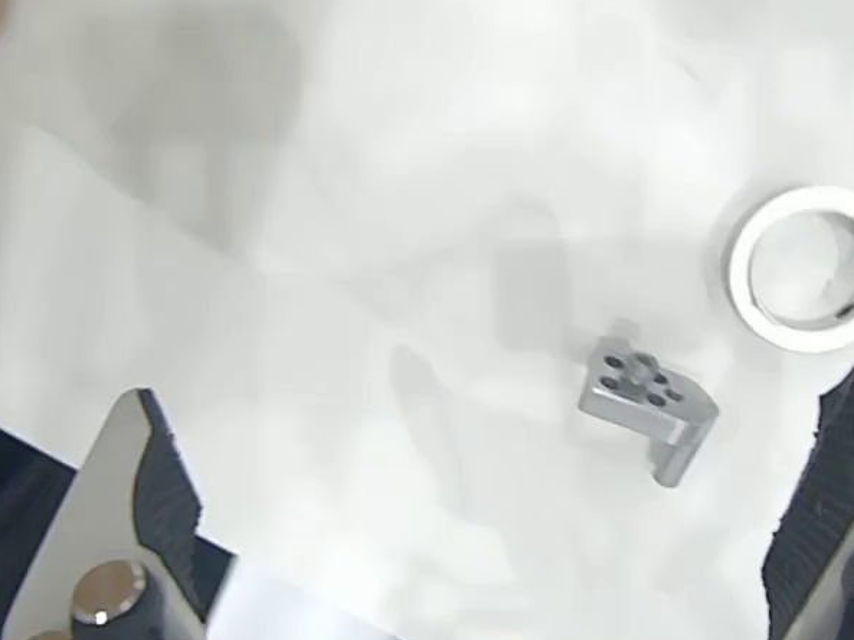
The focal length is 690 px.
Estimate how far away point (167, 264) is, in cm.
24.5
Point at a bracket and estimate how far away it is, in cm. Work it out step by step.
Pixel: (650, 414)
Opposite edges: (585, 377), (700, 447)
Size in the image = √((700 − 585)² + (447 − 377)²) = 135 px
True size ≈ 4.1 cm
Distance from the camera = focal length × true size / size in the image = 690 × 4.1 / 135 = 21.0 cm
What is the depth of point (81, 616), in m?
0.078
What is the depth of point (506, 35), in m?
0.208
